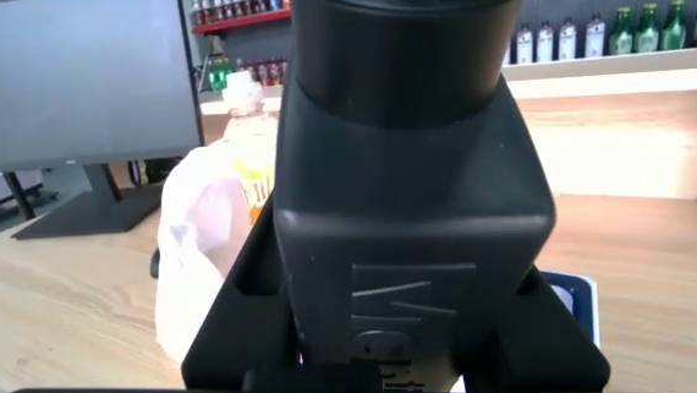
Do you have the orange bottle in sight?
yes
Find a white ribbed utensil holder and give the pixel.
I can't spot any white ribbed utensil holder.
Where in the image do you see a dark bottle, and how far from the camera (in cm)?
[406, 216], 5.4cm
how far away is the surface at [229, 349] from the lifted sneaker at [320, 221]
I don't see any lifted sneaker in this image.
